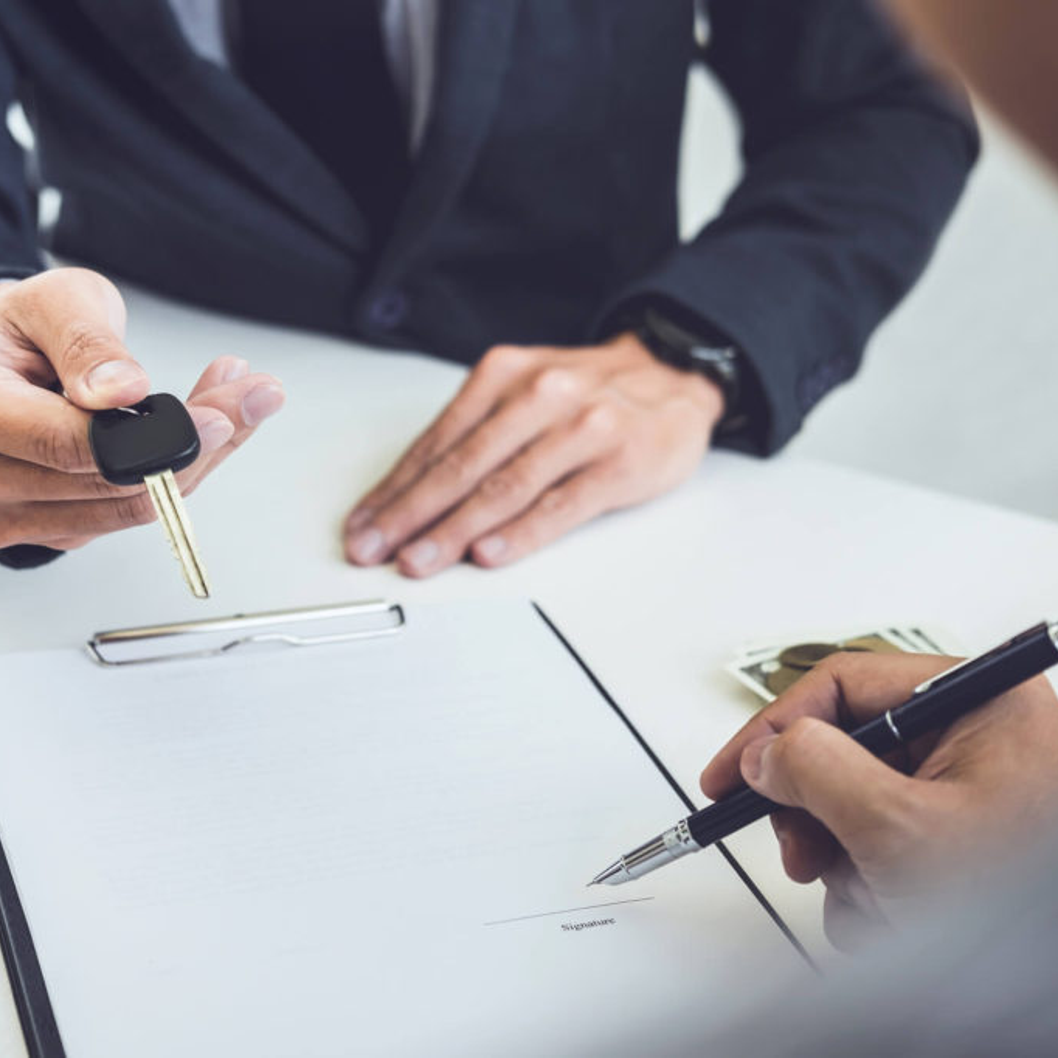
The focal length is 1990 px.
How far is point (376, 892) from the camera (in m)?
0.61
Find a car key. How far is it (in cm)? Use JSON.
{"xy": [155, 466], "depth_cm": 61.5}
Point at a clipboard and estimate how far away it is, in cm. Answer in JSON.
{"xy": [174, 652], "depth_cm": 71.3}
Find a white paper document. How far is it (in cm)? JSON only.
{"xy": [349, 849], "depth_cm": 62.5}
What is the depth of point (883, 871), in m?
0.58
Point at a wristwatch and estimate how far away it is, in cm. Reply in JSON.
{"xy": [694, 357], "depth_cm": 88.8}
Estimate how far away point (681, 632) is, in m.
0.75
